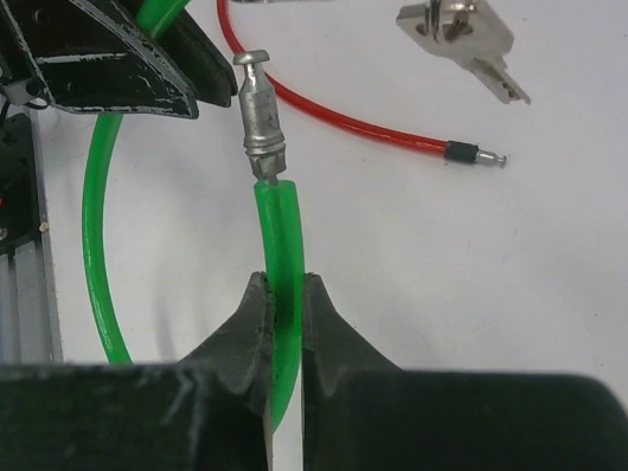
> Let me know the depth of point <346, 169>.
417 mm.
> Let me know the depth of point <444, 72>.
453 mm.
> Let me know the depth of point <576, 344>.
310 mm.
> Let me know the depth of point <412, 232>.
373 mm.
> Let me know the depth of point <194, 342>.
361 mm.
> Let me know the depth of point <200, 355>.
82 mm.
